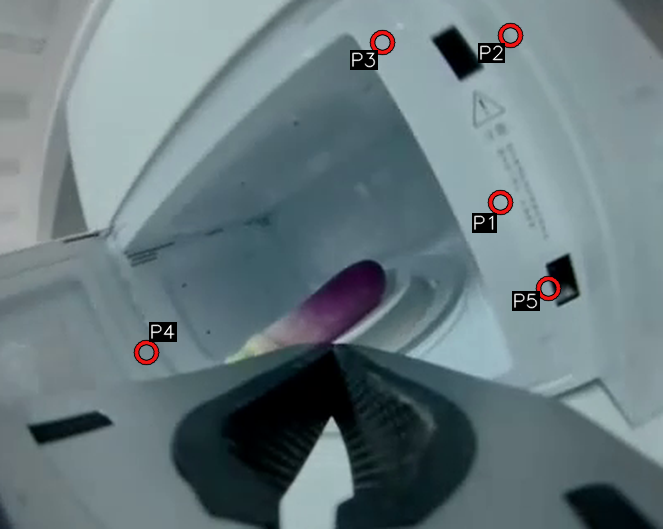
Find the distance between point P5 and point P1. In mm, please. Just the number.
46
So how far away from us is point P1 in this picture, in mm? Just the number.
89
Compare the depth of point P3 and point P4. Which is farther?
point P4
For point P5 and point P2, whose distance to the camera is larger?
point P5
